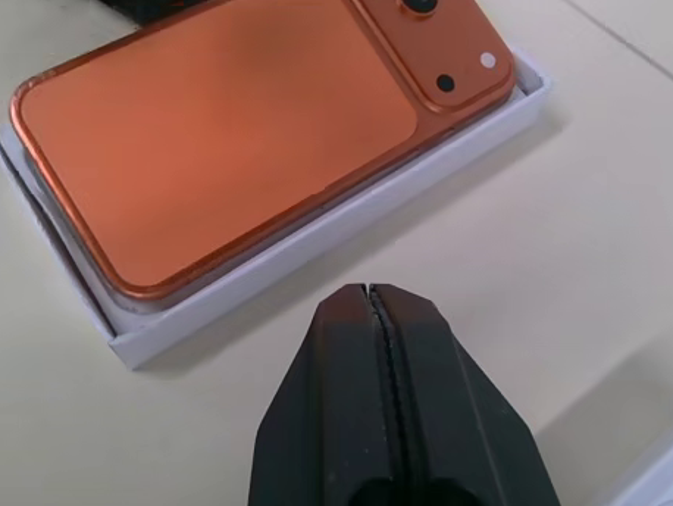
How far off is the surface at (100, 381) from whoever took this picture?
Around 6.8 inches

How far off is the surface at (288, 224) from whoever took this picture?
Around 6.9 inches

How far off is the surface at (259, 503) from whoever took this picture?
Around 2.4 inches

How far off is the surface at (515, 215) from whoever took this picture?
Around 8.4 inches

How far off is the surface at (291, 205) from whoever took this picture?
Around 6.9 inches

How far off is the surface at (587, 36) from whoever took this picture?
Around 10.4 inches

